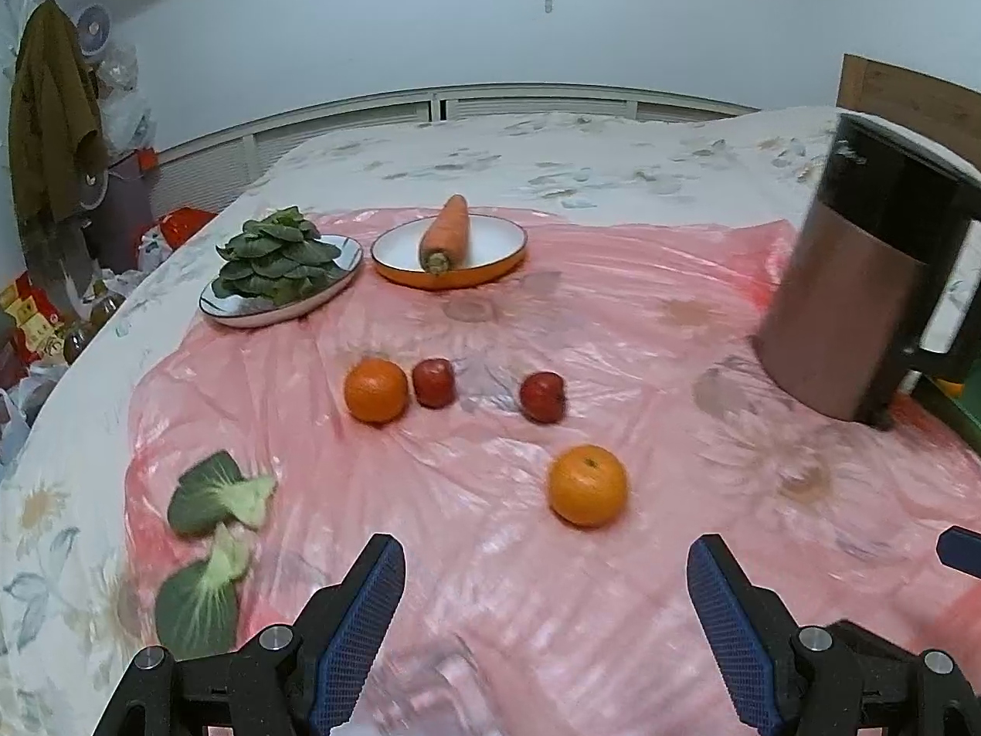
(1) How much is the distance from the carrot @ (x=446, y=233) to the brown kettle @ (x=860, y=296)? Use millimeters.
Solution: 374 millimeters.
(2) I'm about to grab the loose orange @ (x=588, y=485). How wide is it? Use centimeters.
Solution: 4.4 centimeters.
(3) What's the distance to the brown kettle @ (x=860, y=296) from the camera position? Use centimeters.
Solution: 28.8 centimeters.
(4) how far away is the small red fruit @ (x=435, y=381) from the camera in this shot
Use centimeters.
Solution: 31.2 centimeters.
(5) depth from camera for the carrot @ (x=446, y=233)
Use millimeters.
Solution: 437 millimeters.
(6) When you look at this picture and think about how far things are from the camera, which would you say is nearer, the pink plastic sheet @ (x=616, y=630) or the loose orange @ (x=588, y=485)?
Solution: The pink plastic sheet.
